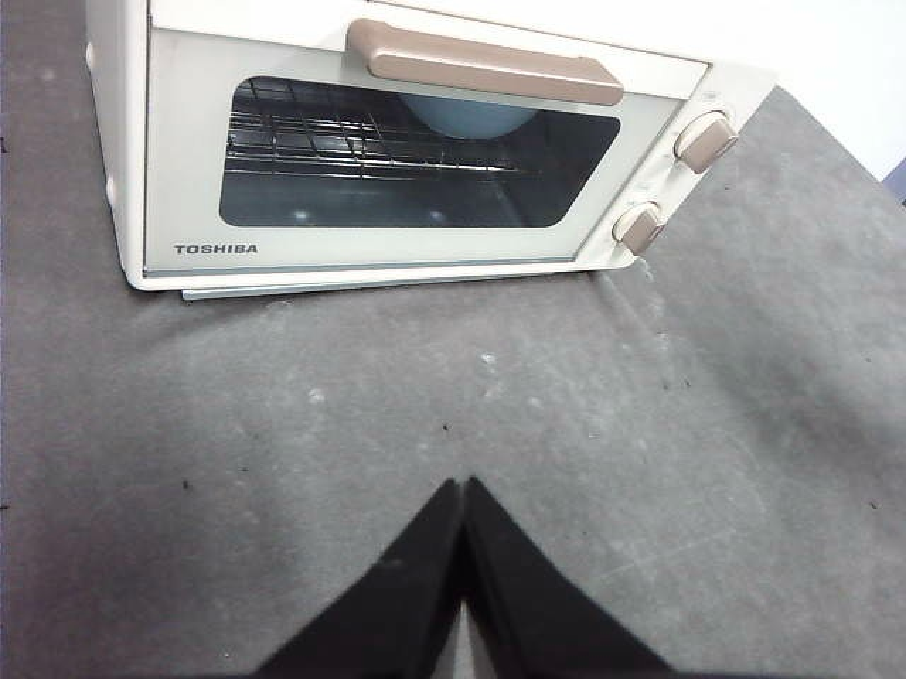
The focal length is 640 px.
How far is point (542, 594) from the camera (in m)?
0.078
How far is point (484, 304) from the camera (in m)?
0.472
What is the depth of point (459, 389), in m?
0.414
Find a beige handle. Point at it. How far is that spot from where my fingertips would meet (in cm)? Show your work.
Where the fingertips would meet: pixel (469, 494), depth ≈ 12.3 cm
Beige handle: pixel (394, 53), depth ≈ 25.2 cm
Forward = object depth - fingertip depth = 25.2 - 12.3 = 12.9 cm
Right of the fingertips ≈ -2.8 cm
Down from the fingertips ≈ -14.2 cm
Straight-line distance = √(forward² + right² + down²) = √(12.9² + (-2.8)² + (-14.2)²) = 19.4 cm
